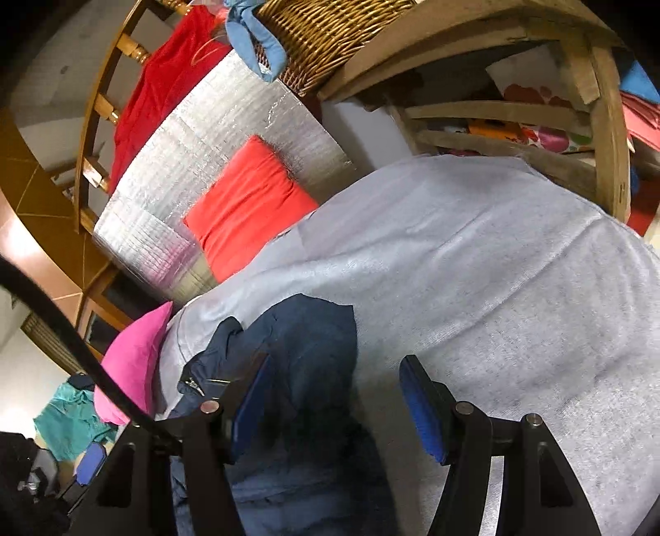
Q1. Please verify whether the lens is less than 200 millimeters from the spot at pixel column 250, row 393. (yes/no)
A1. Yes.

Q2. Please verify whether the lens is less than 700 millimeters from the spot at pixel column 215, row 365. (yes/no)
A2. Yes.

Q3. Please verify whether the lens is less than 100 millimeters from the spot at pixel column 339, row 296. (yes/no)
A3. No.

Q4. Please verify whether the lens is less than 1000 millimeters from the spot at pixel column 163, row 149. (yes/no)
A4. Yes.

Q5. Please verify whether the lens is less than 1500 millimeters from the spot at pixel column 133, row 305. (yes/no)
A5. Yes.

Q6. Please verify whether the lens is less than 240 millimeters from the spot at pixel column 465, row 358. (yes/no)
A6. Yes.

